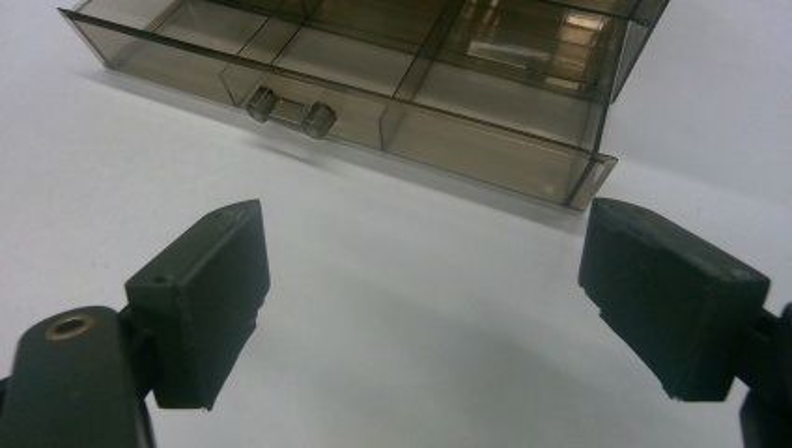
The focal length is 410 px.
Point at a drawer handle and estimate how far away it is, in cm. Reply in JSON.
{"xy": [312, 118], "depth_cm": 14.9}
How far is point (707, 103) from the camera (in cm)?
17.5
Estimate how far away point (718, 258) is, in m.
0.07
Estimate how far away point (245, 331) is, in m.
0.08
